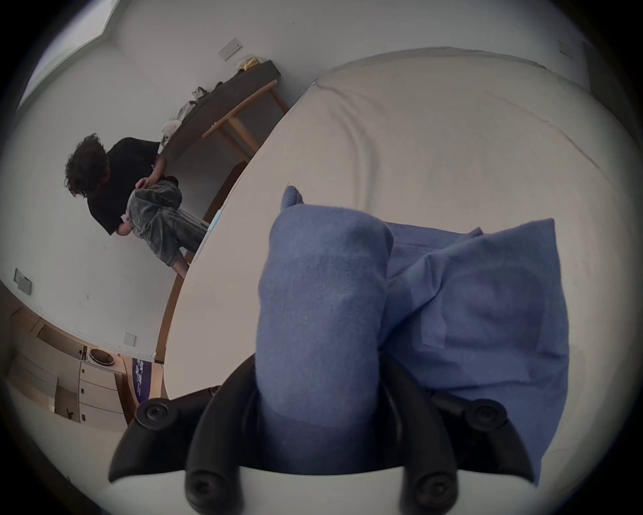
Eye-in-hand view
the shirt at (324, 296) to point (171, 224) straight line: 81.5 cm
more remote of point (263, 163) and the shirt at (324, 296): point (263, 163)
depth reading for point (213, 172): 144.2 cm
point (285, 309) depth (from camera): 7.0 cm
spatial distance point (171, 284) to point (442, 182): 165.9 cm
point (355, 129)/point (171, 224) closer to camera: point (355, 129)
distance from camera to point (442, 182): 15.7 cm
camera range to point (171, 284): 117.0 cm
